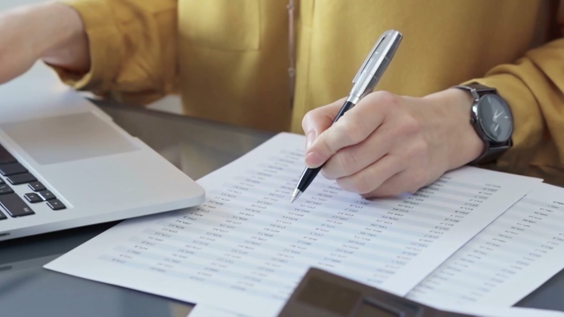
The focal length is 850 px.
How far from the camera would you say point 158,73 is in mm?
1000

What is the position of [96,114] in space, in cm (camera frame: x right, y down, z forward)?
(-17, -4, 79)

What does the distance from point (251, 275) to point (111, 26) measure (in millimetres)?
508

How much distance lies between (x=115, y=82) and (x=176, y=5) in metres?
0.15

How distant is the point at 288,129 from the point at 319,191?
39cm

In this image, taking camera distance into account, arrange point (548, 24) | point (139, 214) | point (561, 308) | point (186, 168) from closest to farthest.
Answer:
point (561, 308)
point (139, 214)
point (186, 168)
point (548, 24)

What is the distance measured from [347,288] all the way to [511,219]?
0.64ft

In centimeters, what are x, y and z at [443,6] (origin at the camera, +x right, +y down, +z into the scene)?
(16, -15, 84)

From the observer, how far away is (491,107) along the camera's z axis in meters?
0.71

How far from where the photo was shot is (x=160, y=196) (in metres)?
0.59

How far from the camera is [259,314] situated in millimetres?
450

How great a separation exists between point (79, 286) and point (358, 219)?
190 mm

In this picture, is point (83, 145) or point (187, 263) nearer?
point (187, 263)

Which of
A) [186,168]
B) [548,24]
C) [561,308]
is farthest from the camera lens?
[548,24]

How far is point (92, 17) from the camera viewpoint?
904 millimetres

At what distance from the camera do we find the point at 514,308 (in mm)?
464

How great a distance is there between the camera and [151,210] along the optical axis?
576 millimetres

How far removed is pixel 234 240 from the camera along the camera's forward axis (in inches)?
21.4

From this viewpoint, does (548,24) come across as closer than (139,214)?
No

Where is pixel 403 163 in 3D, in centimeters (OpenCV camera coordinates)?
(9, 0, 61)

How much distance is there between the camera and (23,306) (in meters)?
0.48

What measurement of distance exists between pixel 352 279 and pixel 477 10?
46 cm

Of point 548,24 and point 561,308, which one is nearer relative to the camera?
point 561,308
